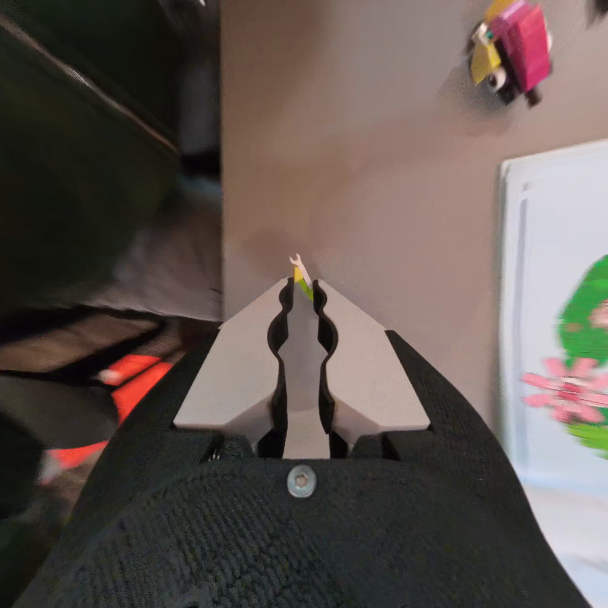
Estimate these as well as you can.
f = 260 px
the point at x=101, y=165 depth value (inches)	7.2
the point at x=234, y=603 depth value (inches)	1.5
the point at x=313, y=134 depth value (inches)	5.8
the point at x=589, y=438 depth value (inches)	5.6
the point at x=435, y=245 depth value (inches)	5.8
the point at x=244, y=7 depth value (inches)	5.4
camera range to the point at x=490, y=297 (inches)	5.8
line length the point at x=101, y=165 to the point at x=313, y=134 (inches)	6.1
